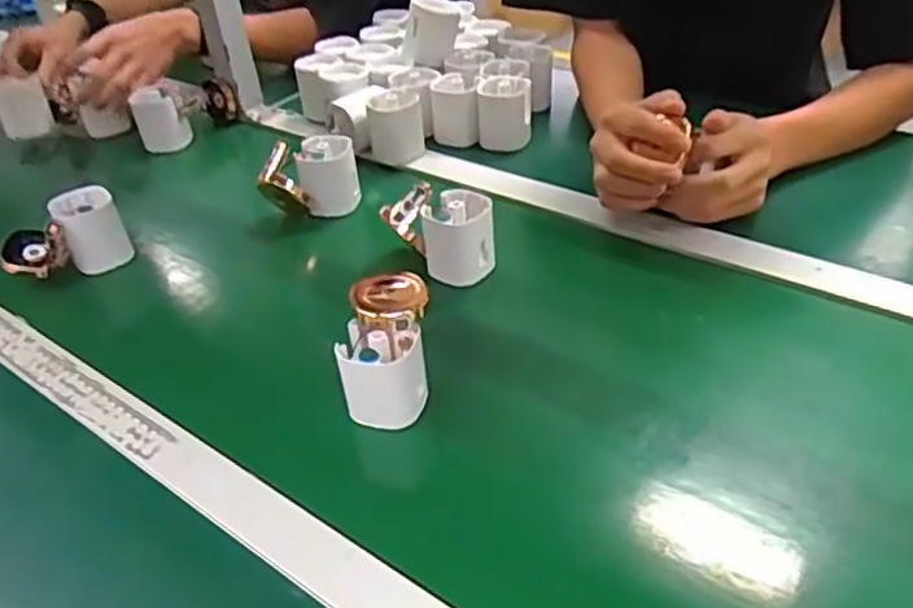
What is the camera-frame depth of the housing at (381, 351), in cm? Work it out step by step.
Edge pixels: (381, 273), (381, 430)
Real size across the view ≈ 11.2 cm
Size in pixels = 430 − 273 = 157 px
Focal length ≈ 750 px
Distance = focal length × real size ÷ size in pixels = 750 × 11.2 ÷ 157 = 53.5 cm
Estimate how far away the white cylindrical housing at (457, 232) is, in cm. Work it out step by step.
Edge pixels: (457, 188), (457, 287)
Real size across the view ≈ 8.6 cm
Size in pixels = 287 − 188 = 99 px
Distance = focal length × real size ÷ size in pixels = 750 × 8.6 ÷ 99 = 65.2 cm
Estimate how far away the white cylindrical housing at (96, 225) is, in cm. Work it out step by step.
Edge pixels: (73, 189), (109, 271)
Real size across the view ≈ 8.7 cm
Size in pixels = √((109 − 73)² + (271 − 189)²) = 90 px
Distance = focal length × real size ÷ size in pixels = 750 × 8.7 ÷ 90 = 72.5 cm
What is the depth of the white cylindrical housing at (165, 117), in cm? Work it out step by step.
Edge pixels: (150, 85), (173, 153)
Real size across the view ≈ 8.6 cm
Size in pixels = √((173 − 150)² + (153 − 85)²) = 72 px
Distance = focal length × real size ÷ size in pixels = 750 × 8.6 ÷ 72 = 89.6 cm
